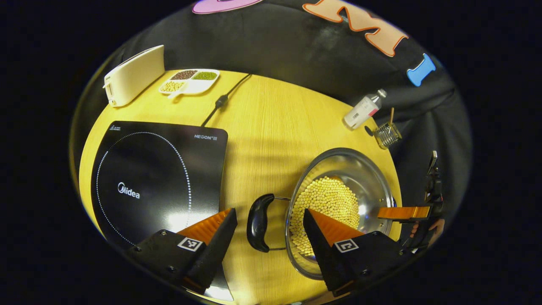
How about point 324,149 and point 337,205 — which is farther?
point 324,149

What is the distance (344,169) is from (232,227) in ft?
0.778

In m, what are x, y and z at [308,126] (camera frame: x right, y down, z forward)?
(0.095, -0.081, 0.329)

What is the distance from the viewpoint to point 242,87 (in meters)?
0.331

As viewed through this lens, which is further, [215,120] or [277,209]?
[215,120]

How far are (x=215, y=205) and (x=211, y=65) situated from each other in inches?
18.17

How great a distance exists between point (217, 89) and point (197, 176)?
0.278 meters

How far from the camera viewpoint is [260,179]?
0.225 meters

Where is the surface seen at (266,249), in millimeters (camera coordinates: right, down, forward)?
(-5, 114, 110)

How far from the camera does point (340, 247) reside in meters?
0.061

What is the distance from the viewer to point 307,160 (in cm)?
27.4

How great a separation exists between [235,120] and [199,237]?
0.248 m

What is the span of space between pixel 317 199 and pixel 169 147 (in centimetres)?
26.1

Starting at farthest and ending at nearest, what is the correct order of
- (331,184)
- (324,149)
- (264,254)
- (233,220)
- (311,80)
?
1. (311,80)
2. (324,149)
3. (331,184)
4. (264,254)
5. (233,220)

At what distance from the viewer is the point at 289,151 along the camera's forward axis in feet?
0.891

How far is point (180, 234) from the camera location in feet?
0.221

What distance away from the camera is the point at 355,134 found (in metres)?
0.390

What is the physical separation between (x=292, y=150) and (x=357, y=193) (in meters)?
0.186

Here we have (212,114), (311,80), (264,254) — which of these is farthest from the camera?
(311,80)

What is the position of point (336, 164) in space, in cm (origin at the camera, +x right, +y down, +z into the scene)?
(12.6, 2.2, 23.9)

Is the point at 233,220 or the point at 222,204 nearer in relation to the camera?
the point at 233,220

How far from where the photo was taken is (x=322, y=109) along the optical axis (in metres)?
0.393

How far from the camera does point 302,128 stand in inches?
12.57
